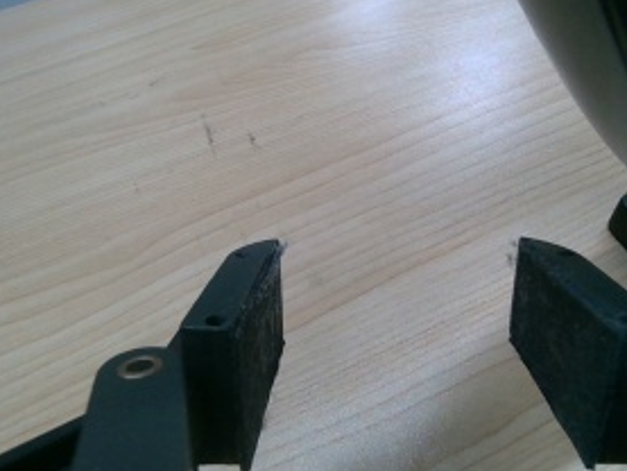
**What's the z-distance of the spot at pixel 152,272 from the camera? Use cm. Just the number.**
21.7

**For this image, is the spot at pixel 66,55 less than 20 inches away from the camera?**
Yes

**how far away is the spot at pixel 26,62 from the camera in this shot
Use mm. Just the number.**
370

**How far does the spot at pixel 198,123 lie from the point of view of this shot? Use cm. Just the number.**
28.1

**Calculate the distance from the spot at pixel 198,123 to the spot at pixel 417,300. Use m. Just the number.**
0.168

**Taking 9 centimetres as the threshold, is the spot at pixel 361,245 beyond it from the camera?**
Yes

